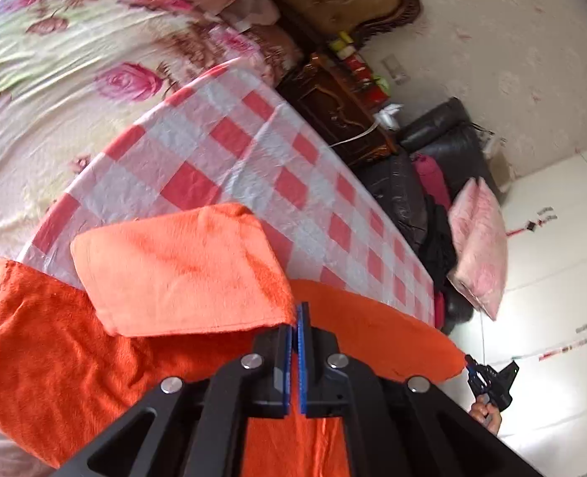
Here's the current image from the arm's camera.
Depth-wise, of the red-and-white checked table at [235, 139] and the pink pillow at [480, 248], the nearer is the red-and-white checked table.
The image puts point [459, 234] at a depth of 39.9 in.
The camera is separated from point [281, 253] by 12.2 in.
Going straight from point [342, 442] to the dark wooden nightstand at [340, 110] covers 42.2 in.
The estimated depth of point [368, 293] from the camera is 16.4 in.
